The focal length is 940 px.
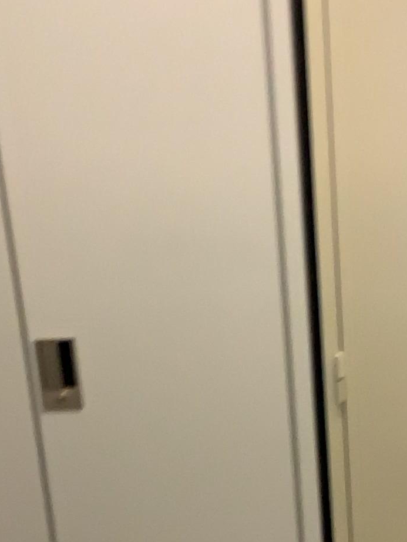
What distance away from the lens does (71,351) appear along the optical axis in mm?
1665

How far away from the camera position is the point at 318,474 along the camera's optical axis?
1.72 m

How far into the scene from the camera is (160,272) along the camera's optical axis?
5.26 feet

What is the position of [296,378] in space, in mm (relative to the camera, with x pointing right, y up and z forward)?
(169, -195, 1704)

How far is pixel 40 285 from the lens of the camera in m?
1.65

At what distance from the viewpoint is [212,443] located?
1.66 meters

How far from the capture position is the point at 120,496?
170 centimetres

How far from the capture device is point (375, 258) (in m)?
1.57

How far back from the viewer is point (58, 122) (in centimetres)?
158

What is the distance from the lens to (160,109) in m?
1.55

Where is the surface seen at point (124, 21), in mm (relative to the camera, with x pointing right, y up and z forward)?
(-123, 392, 1529)

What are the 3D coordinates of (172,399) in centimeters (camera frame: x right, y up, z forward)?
(-5, -23, 165)
